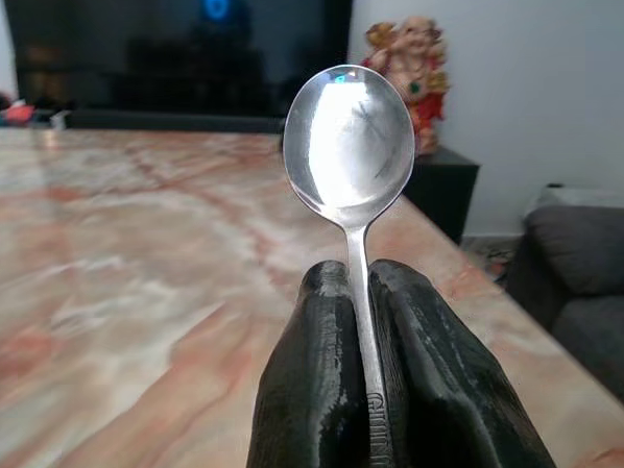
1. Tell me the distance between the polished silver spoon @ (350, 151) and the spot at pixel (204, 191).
About 42.5 centimetres
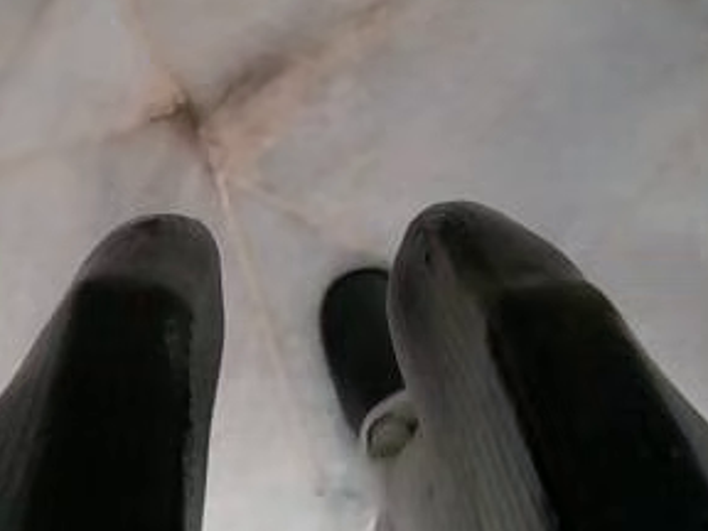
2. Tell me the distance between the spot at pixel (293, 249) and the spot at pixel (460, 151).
About 13.1 centimetres
